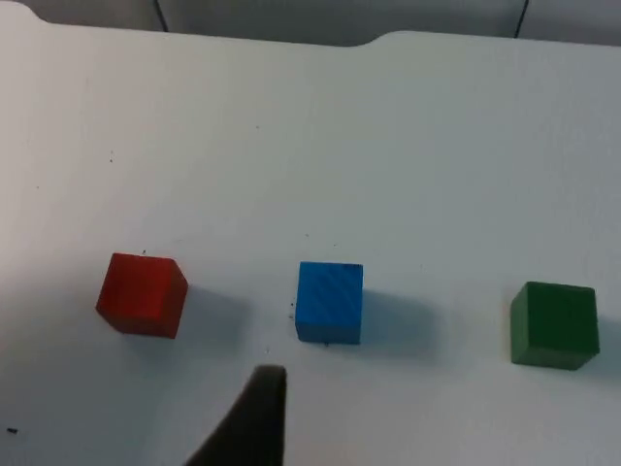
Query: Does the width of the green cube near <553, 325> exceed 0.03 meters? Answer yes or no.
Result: Yes
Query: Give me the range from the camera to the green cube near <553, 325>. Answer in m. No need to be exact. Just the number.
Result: 0.42
